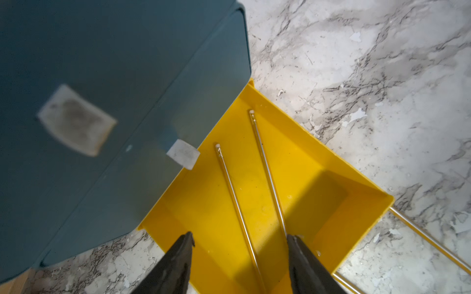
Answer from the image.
**Question:** Is the yellow drawer at 331,203 at a distance of less than 280 millimetres from the tips of the gripper fingers?
**Answer:** Yes.

